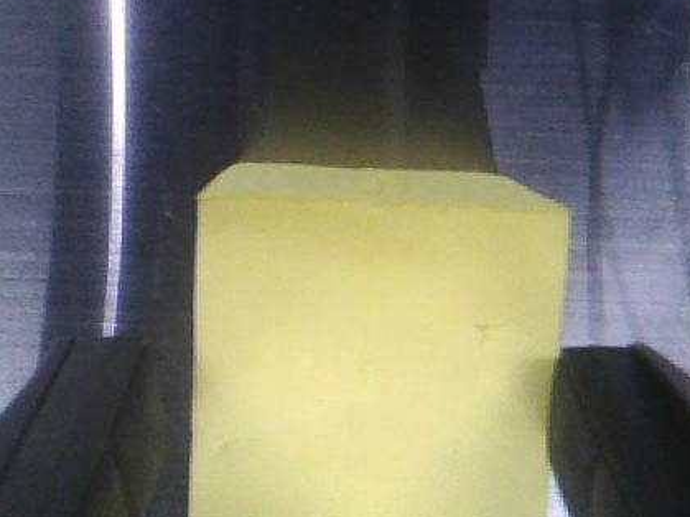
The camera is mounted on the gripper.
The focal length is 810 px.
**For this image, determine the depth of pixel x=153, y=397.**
Seen from the camera, pixel x=153, y=397 lies at a depth of 112 millimeters.

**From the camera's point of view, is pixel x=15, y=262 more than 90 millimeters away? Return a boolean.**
True

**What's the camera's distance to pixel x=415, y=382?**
Measured from the camera, pixel x=415, y=382 is 137 millimeters away.

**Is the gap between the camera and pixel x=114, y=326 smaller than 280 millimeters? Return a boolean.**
True

